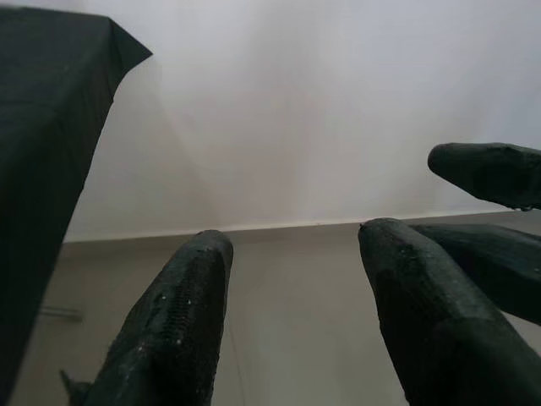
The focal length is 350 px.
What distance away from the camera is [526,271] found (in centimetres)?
9.8

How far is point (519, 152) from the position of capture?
0.144 meters

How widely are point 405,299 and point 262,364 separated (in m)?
0.854

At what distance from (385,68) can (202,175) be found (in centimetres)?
54.3

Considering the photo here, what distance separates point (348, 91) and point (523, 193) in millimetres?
785

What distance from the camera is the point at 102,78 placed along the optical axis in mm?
531

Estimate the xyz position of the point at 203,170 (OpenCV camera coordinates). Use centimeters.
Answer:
(-18.6, -8.4, 91.6)

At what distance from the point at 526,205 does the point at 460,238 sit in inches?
1.95

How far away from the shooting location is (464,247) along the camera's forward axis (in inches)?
4.62

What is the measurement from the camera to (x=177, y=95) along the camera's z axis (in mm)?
783

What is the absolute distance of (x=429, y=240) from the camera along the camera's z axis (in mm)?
79

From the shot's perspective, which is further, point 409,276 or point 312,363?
point 312,363

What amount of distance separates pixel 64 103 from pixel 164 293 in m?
0.410

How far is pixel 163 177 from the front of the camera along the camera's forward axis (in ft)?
2.949

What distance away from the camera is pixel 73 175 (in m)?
0.396

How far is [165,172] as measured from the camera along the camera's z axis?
89.3 centimetres

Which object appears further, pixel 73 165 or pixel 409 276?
pixel 73 165

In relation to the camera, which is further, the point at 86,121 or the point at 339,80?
the point at 339,80

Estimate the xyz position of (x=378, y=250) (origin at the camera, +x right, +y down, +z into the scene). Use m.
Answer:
(0.026, 0.012, 0.086)

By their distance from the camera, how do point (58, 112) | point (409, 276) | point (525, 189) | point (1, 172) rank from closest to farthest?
point (409, 276) < point (525, 189) < point (1, 172) < point (58, 112)

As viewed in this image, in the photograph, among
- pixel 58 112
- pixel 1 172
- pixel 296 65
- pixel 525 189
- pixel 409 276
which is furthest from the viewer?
pixel 296 65

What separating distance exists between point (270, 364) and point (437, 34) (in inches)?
35.34

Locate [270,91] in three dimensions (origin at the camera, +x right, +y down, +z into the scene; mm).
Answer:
(-8, -265, 828)
